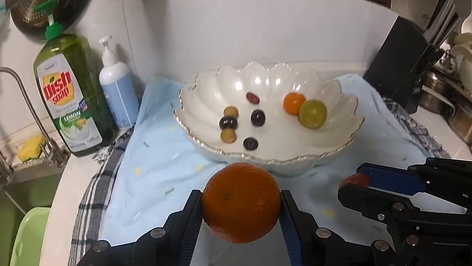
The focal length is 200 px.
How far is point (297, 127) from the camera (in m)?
0.333
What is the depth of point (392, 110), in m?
0.380
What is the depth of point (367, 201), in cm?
10.5
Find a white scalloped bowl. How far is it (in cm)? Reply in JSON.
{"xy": [289, 148], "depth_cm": 29.6}
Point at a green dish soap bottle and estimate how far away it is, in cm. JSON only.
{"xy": [73, 96], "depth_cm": 23.6}
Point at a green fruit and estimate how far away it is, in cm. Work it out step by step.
Position in the image: (313, 111)
Edge pixels: (309, 128), (316, 99)
Apparent size = √((316 - 309)² + (128 - 99)²) = 30 px
Actual size ≈ 4.7 cm
Distance = focal length · actual size / apparent size = 200 · 4.7 / 30 = 31.3 cm
